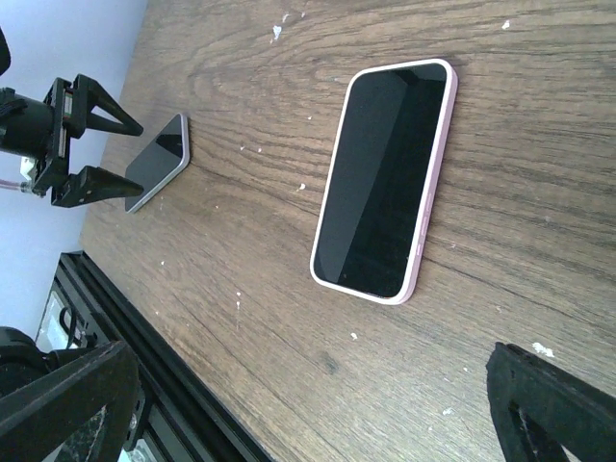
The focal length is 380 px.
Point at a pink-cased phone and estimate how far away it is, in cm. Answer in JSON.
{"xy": [385, 183], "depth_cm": 23.4}
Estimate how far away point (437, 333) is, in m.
0.210
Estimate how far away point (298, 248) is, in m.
0.289
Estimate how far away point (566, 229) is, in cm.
17.8
